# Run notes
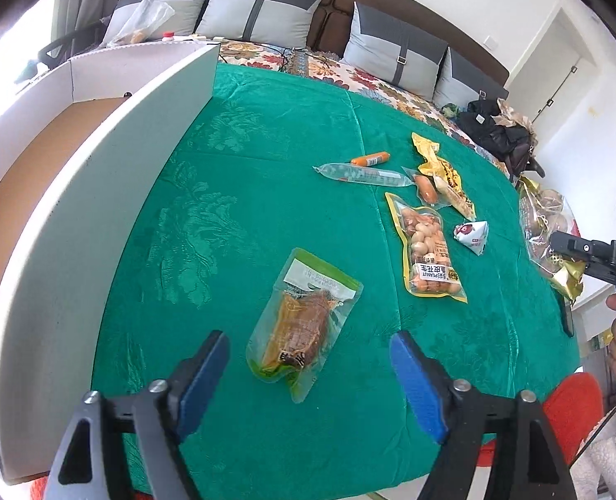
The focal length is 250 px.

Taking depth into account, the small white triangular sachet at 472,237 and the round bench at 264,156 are 31cm apart.
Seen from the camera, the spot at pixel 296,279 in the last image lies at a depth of 22cm.
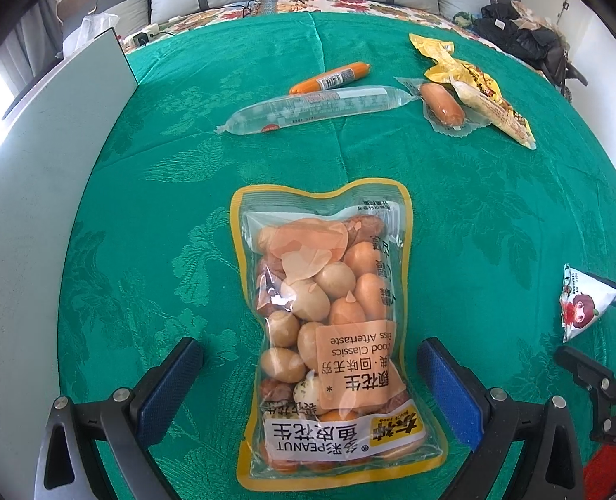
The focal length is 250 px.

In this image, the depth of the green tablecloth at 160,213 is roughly 14cm.
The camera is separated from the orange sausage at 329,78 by 17cm.
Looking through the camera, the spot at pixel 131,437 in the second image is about 4cm away.
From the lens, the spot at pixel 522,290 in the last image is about 12cm away.
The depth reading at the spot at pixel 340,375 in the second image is 8cm.
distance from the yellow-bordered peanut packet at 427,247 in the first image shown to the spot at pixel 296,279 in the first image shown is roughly 15cm
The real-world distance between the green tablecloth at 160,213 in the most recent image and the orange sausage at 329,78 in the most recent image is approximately 16cm.
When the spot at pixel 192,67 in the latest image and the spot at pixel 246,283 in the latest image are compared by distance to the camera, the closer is the spot at pixel 246,283 in the latest image.
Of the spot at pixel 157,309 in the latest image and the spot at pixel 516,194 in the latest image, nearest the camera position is the spot at pixel 157,309 in the latest image.
